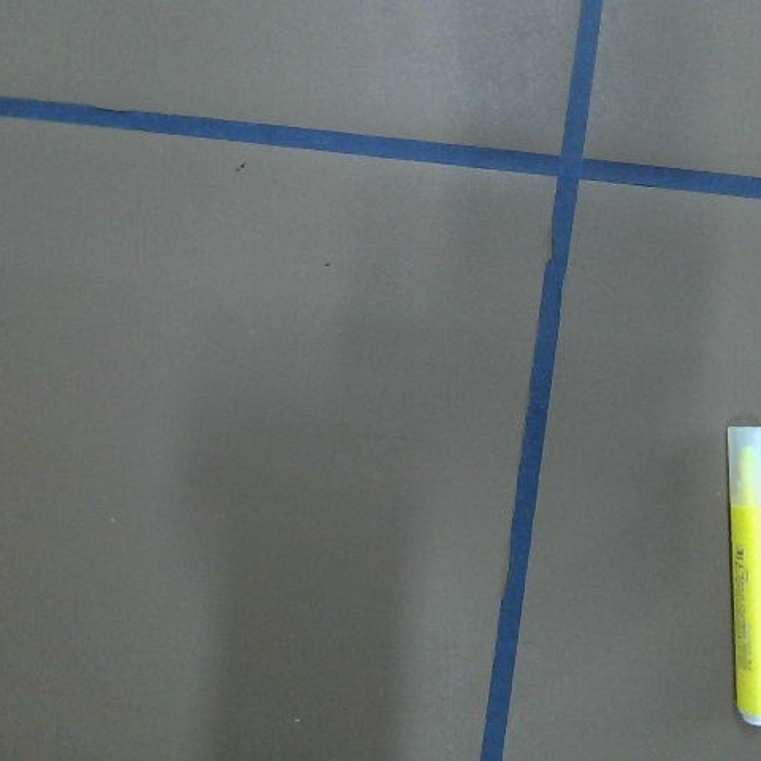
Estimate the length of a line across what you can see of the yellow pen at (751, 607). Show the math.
Physical size ≈ 13.5 cm
Opposite edges: (745, 426), (756, 724)
Size in the image = √((756 - 745)² + (724 - 426)²) = 298 px
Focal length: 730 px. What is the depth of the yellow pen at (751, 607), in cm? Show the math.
Distance = focal length × physical size / size in the image = 730 × 13.5 / 298 = 33.1 cm
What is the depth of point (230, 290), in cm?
36.1
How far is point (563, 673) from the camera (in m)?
0.344
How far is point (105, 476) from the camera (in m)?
0.361
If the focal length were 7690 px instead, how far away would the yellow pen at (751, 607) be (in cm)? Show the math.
Distance = focal length × physical size / size in the image = 7690 × 13.5 / 298 = 348.4 cm
